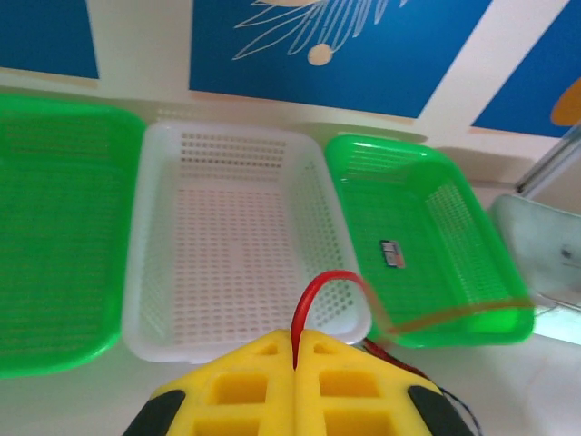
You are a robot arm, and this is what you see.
Between the spot at pixel (521, 233) and the spot at pixel (349, 419), which is at greater depth? the spot at pixel (521, 233)
So how far away from us is the spot at pixel (433, 300) in this picture? I need it in cm. 57.2 cm
What is the Euclidean distance between the spot at pixel (433, 300) and the spot at pixel (520, 27)? I need it in cm. 45.0 cm
